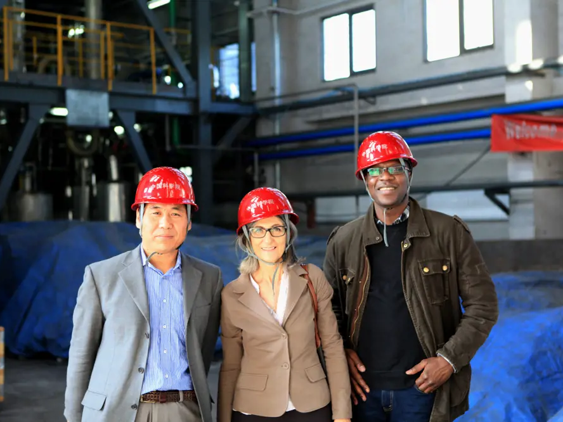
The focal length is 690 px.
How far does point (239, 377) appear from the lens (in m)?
2.67

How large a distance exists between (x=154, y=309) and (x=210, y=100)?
37.9 feet

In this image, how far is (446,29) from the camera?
12.1 metres

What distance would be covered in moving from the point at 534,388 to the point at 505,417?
1.25 ft

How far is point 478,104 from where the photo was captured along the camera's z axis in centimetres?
1160

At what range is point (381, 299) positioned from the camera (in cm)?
277

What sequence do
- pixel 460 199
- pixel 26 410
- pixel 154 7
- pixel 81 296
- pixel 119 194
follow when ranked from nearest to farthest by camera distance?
pixel 81 296, pixel 26 410, pixel 460 199, pixel 119 194, pixel 154 7

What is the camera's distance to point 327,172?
1429cm

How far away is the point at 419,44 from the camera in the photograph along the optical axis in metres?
12.4

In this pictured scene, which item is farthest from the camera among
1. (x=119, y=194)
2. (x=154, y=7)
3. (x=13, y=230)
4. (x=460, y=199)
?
(x=154, y=7)

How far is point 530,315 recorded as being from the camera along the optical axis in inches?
213

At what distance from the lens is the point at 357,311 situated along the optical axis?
2785 millimetres

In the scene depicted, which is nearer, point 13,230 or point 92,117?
point 13,230

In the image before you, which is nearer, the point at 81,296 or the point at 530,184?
the point at 81,296

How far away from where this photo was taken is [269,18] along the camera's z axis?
48.2ft

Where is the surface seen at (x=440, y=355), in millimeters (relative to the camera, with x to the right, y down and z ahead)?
(608, 555, 2654)

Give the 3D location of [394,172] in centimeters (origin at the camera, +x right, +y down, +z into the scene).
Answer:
(45, -16, 277)

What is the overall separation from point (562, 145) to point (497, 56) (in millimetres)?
2142

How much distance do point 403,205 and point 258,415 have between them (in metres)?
1.02

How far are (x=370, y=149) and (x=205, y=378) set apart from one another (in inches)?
43.8

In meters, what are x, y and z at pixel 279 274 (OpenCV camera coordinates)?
(-0.01, 0.25, 2.79)

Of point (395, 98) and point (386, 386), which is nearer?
point (386, 386)

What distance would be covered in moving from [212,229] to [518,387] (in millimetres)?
7024
